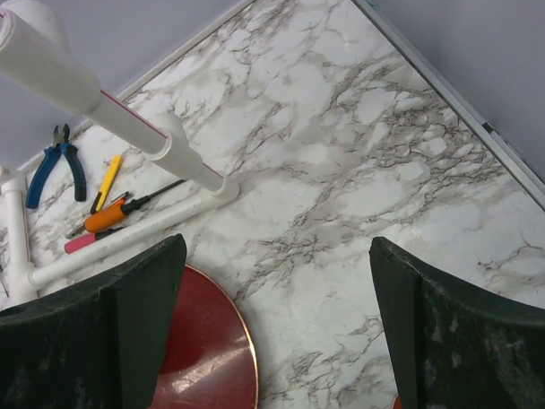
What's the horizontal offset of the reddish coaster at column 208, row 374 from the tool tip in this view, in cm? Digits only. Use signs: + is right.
-9.6
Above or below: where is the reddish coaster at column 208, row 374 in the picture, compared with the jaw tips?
below
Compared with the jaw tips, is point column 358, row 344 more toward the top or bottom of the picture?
bottom
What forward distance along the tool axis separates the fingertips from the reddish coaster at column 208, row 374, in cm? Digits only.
3.5
